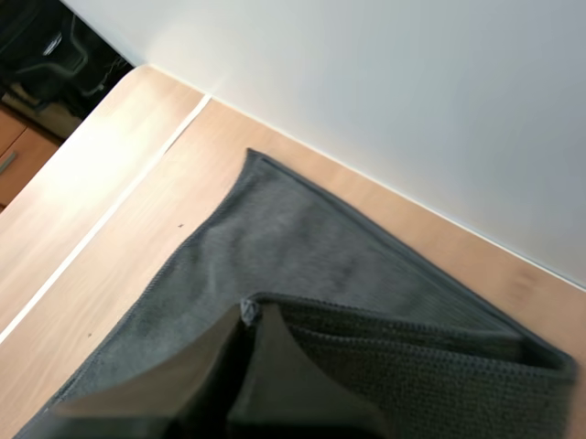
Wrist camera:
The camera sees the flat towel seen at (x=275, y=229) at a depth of 10.0 in.
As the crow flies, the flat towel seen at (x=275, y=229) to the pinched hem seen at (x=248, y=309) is 5.9 in.
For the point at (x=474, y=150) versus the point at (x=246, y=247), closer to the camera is the point at (x=474, y=150).
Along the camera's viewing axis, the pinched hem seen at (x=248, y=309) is 4.2 in out.
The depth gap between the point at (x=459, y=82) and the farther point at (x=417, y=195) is 4.2 in.
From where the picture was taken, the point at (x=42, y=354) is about 12.6 in away.
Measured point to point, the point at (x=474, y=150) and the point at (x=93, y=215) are 15.1 in apart.
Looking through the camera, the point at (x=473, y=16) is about 2.9 in away.
